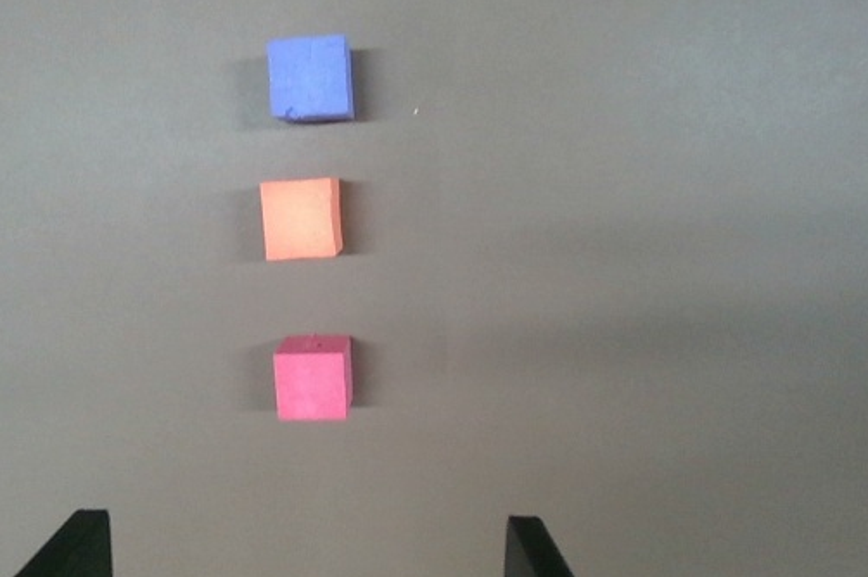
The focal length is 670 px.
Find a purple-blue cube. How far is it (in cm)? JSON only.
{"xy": [310, 78], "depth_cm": 52.2}
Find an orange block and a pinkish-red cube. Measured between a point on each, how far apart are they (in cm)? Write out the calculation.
Orange block: pixel (301, 218), depth ~ 54.1 cm
Pinkish-red cube: pixel (313, 379), depth ~ 56.9 cm
Difference in the image plane ~ 13.3 cm
Depth difference = 56.9 - 54.1 = 2.8 cm
Distance = sqrt(difference in the image plane**2 + depth difference**2) = sqrt(13.3**2 + 2.8**2) = 13.6 cm
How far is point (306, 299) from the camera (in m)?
0.615
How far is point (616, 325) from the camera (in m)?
0.597
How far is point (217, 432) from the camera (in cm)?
64.8
